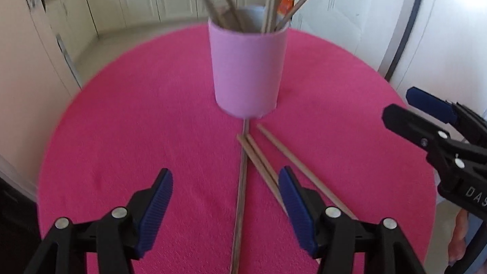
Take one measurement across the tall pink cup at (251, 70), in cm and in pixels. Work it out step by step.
Physical size: about 7.1 cm
Edge pixels: (212, 67), (281, 73)
Size in pixels = sqrt((281 - 212)^2 + (73 - 67)^2) = 69 px
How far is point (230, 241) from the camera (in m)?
0.155
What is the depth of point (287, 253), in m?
0.145
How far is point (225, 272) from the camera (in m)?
0.137
